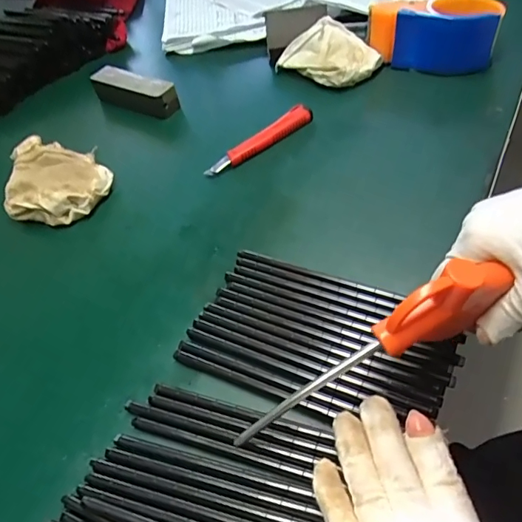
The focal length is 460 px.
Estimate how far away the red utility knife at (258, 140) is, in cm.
46.1
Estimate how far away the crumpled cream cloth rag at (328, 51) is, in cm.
53.0
